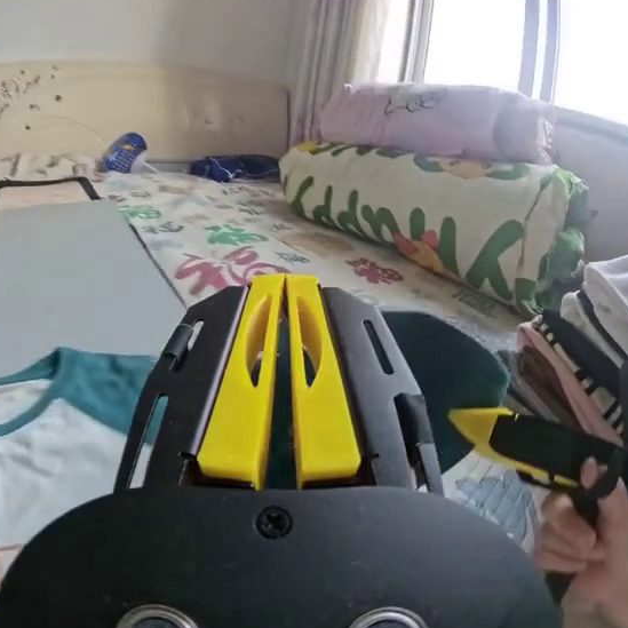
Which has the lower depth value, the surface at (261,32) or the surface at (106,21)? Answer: The surface at (106,21) is nearer.
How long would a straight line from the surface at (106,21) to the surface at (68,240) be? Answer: About 194cm, straight-line.
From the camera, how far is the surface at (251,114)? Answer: Approximately 219cm.
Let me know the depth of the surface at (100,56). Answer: The camera is 137cm from the surface at (100,56).
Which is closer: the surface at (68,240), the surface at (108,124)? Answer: The nearer one is the surface at (68,240).
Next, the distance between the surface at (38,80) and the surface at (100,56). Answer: Close to 46cm.
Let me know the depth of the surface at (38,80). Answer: It's roughly 119cm from the lens.
